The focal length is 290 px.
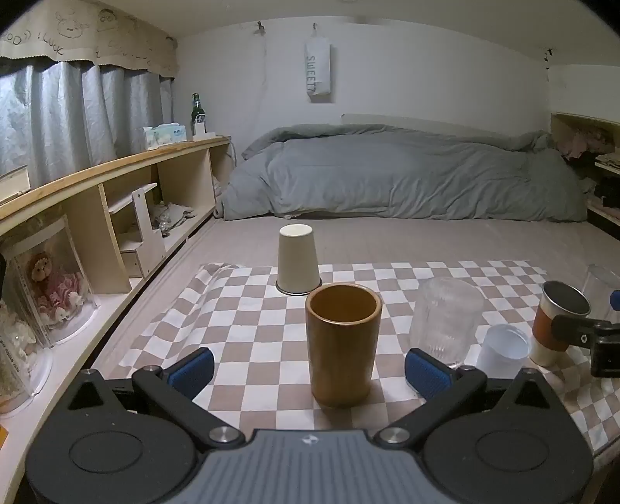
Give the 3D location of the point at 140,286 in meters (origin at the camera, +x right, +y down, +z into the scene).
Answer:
(-0.401, 0.009, 0.608)

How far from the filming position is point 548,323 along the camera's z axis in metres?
0.28

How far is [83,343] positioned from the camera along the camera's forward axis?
40.8cm

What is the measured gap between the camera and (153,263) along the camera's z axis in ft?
2.16

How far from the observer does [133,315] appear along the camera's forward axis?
20.90 inches

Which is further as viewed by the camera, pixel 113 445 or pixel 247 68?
pixel 247 68

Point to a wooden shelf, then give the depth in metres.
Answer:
[117, 204], 0.528 metres

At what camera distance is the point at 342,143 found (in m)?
1.18

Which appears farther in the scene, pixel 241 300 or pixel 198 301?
pixel 198 301

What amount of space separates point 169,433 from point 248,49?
1611 mm

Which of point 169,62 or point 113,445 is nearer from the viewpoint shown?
point 113,445

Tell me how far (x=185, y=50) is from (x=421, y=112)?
130.8 centimetres

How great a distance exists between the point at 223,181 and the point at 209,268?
92.9 centimetres

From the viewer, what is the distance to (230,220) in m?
1.07

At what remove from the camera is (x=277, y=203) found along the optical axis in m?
1.07

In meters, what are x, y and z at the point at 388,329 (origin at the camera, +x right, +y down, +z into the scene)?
(0.115, 0.069, 0.409)

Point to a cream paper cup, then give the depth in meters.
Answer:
[297,259], 0.480 meters

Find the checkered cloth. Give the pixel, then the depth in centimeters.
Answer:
(248,322), 43.5 centimeters

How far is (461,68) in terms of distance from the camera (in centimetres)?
109.2

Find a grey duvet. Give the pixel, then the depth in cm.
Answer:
(407, 174), 108.2 cm

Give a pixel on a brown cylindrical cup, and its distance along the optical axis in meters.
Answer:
(342, 343), 0.250 meters

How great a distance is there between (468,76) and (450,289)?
1.59 metres
